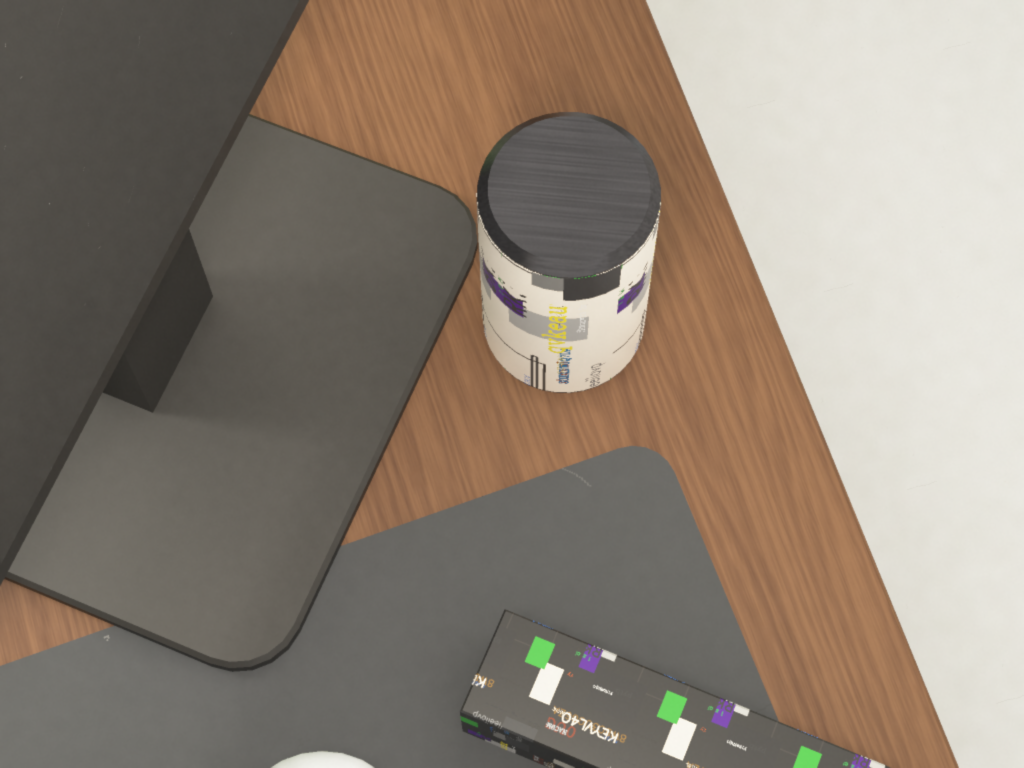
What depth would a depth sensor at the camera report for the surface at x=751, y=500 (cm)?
It's about 81.7 centimeters away.
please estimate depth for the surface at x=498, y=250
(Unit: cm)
The depth is 73.0 centimeters.
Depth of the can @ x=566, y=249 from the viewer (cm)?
Estimated at 72.3 centimeters.
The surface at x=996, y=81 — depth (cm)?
Maybe 167.2 centimeters.
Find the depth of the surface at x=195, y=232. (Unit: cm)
Looks like 84.8 centimeters.
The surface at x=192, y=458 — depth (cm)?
The surface at x=192, y=458 sits about 81.3 centimeters away.
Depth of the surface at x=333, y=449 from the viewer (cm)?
The surface at x=333, y=449 sits about 81.4 centimeters away.
